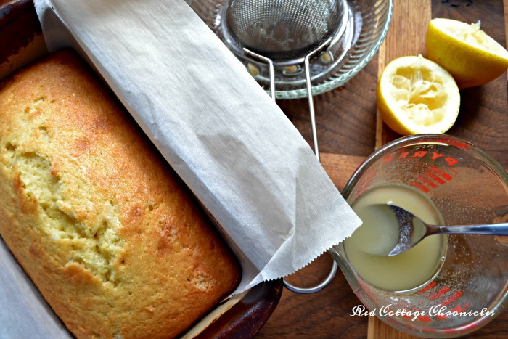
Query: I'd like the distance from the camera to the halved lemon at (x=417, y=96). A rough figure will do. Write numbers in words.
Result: Nineteen inches
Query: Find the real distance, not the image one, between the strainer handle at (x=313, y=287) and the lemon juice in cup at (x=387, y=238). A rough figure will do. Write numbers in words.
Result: Two inches
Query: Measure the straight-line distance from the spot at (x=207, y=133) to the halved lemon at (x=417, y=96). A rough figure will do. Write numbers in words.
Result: Seven inches
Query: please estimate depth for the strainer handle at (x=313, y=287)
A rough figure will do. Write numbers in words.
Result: Eighteen inches
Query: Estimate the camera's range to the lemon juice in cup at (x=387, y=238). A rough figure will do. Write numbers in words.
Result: Eighteen inches
